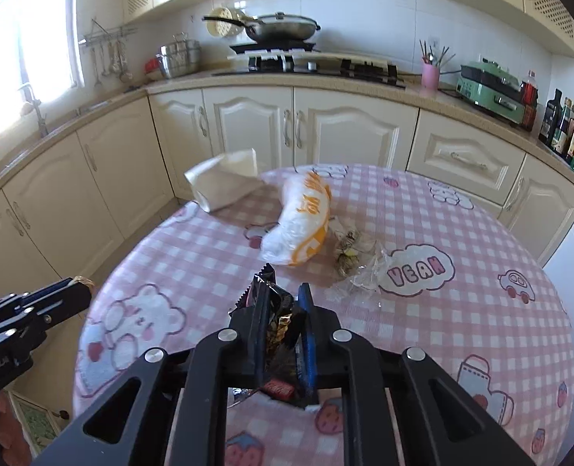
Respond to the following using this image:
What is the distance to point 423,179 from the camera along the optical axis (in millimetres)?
341

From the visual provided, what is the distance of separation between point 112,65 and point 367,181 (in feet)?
6.037

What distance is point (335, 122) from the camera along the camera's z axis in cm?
72.1

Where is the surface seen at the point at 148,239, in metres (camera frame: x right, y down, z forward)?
(-0.164, 0.008, 0.251)

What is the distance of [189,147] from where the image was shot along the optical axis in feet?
3.551

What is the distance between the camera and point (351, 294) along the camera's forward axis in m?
0.200

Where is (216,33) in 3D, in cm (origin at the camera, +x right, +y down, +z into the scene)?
(-44.1, -126.7, 108.4)

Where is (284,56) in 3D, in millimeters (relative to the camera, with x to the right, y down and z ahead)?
(-6, -720, 786)

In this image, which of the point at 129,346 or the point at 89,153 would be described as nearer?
the point at 129,346

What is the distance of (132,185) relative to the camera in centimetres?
108.3

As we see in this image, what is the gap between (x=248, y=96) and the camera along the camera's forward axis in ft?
2.550

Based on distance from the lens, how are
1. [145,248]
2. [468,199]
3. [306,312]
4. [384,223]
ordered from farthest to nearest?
[468,199], [384,223], [145,248], [306,312]

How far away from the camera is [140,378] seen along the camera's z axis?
0.172ft

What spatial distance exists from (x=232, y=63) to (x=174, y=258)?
1.496 metres

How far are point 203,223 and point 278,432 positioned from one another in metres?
0.229

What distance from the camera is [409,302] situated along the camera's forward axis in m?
0.190

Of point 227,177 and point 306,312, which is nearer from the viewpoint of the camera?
point 306,312

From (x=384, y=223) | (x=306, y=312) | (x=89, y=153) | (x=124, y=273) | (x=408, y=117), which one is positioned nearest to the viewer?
(x=306, y=312)

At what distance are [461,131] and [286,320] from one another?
2.527ft

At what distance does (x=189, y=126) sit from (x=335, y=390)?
3.801 ft

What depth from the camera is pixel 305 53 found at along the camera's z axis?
0.697m

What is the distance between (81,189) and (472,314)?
131.1cm
